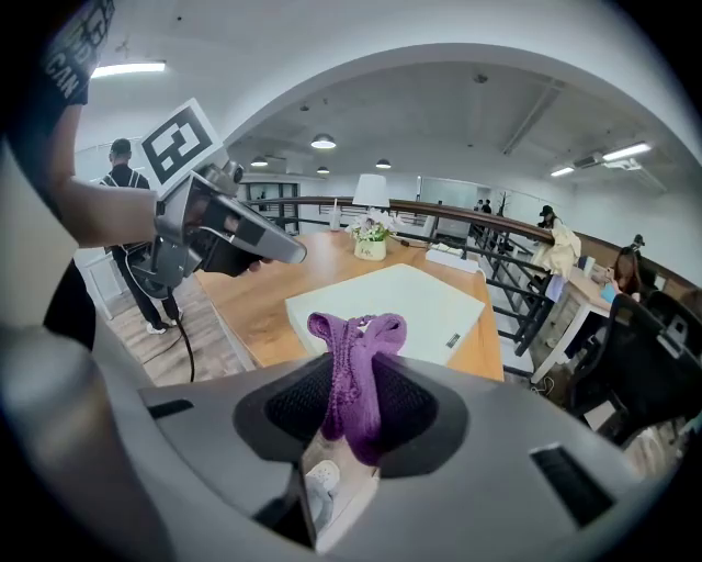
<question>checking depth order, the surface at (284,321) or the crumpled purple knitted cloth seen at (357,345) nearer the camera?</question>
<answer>the crumpled purple knitted cloth seen at (357,345)</answer>
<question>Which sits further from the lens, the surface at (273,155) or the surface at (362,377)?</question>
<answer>the surface at (273,155)</answer>
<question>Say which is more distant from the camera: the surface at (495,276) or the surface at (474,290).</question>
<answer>the surface at (495,276)</answer>
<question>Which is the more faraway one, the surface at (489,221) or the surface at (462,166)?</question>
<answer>the surface at (462,166)</answer>
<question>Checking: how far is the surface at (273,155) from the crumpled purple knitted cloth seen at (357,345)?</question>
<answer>about 698 centimetres</answer>
